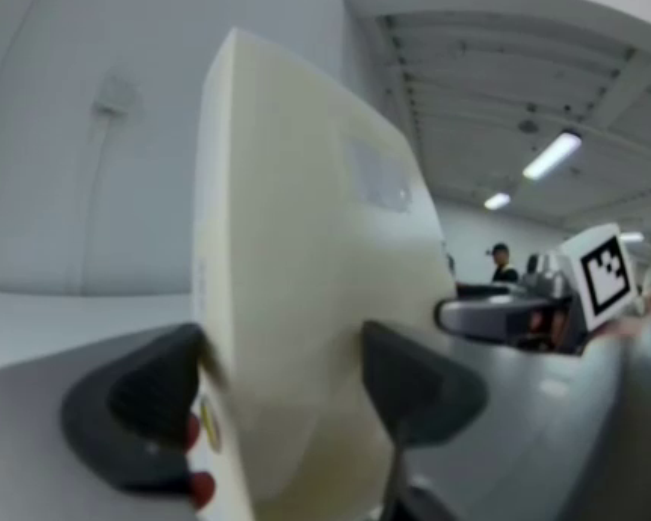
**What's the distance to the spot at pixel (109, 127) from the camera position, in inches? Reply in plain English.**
From the lens, the spot at pixel (109, 127) is about 12.2 inches away.

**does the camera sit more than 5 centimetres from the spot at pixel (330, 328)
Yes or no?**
yes

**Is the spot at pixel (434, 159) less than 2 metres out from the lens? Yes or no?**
no

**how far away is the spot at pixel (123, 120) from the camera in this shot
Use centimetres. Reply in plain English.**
Along the camera's viewing axis, the spot at pixel (123, 120) is 32.8 centimetres out.

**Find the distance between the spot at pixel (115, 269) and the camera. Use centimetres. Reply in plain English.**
The spot at pixel (115, 269) appears at a camera distance of 45.1 centimetres.

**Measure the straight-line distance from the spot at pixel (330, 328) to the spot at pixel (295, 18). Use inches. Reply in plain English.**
The real-world distance between the spot at pixel (330, 328) and the spot at pixel (295, 18) is approximately 43.6 inches.

